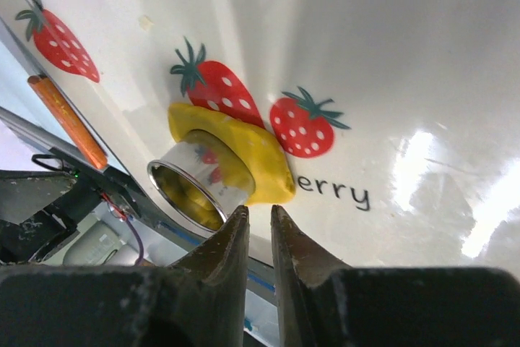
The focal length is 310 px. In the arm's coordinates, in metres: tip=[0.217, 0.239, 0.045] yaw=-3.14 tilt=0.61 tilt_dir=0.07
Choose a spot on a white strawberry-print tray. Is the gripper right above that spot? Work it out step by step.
White strawberry-print tray: at (404, 92)
Spot straight below the gripper: (290, 173)
Gap right in the picture ≈ 0.035 m
Gap up in the picture ≈ 0.066 m
Picture right, in the arm's axes = (cos(yaw), sin(yaw)) = (cos(-3.14), sin(-3.14)) = (-1.000, -0.002)
Picture up, in the arm's axes = (-sin(yaw), cos(yaw)) = (0.002, -1.000)
Move = gap right × picture right + gap up × picture up = 0.035 × (-1.000, -0.002) + 0.066 × (0.002, -1.000) = (-0.035, -0.066) m
Target = tip + move = (0.217, 0.239) + (-0.035, -0.066) = (0.182, 0.173) m
Length of the move = √((-0.035)² + (-0.066)²) = 0.075 m
Lined up (within 0.02 m)? 0.075 ≥ 0.02, so no
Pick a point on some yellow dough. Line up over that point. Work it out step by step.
Yellow dough: at (248, 140)
Spot straight below the gripper: (290, 173)
Gap right in the picture ≈ -0.024 m
Gap up in the picture ≈ 0.013 m
Picture right, in the arm's axes = (cos(yaw), sin(yaw)) = (cos(-3.14), sin(-3.14)) = (-1.000, -0.002)
Picture up, in the arm's axes = (-sin(yaw), cos(yaw)) = (0.002, -1.000)
Move = gap right × picture right + gap up × picture up = -0.024 × (-1.000, -0.002) + 0.013 × (0.002, -1.000) = (0.024, -0.013) m
Target = tip + move = (0.217, 0.239) + (0.024, -0.013) = (0.241, 0.226) m
Length of the move = √(0.024² + (-0.013)²) = 0.027 m
Lined up before moving (within 0.02 m)? 0.027 ≥ 0.02, so no
